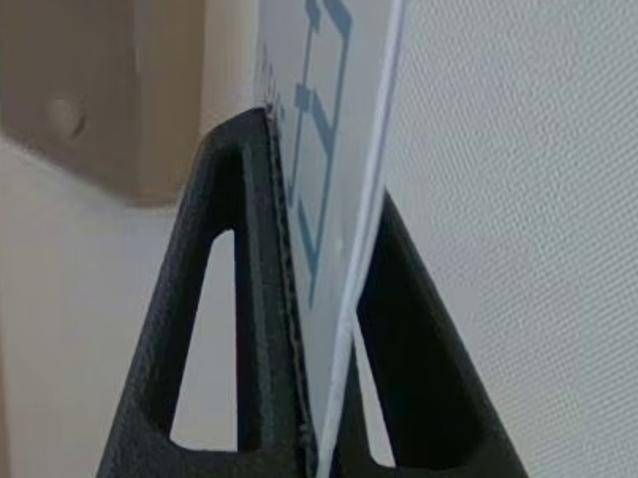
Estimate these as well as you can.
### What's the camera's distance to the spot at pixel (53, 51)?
29.5cm

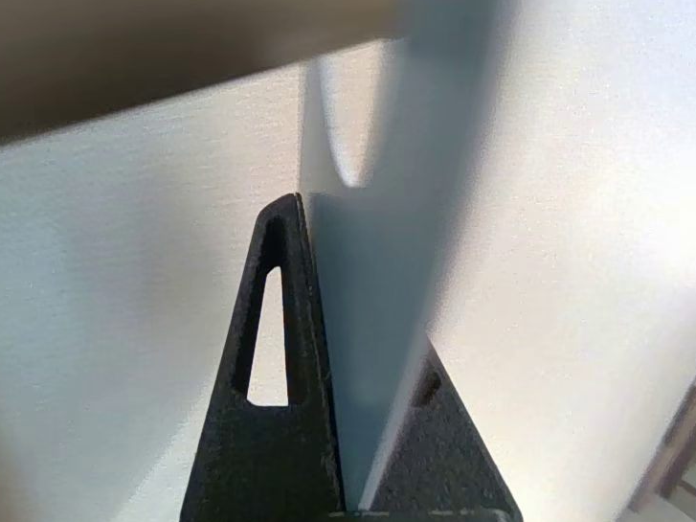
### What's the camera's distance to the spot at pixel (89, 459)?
20.1cm

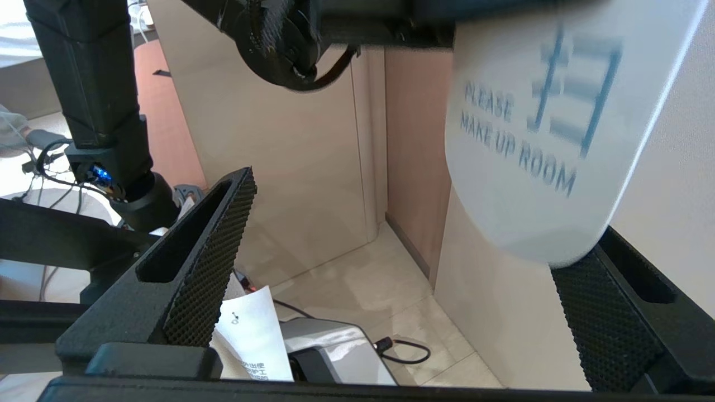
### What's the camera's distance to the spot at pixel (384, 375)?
81.6cm

